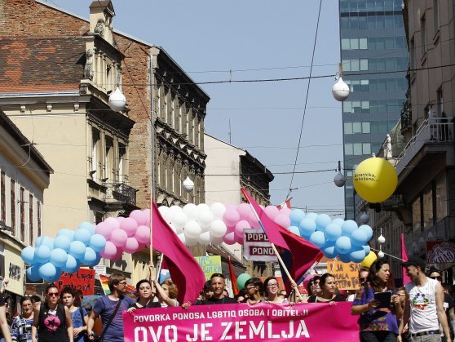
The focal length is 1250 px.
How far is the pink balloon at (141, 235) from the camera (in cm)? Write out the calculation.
Endpoints: (142, 225), (142, 244)
Physical size ~ 36.9 cm
Size in the image = 244 - 225 = 19 px
Depth = focal length * physical size / size in the image = 1250 * 36.9 / 19 = 2427.6 cm
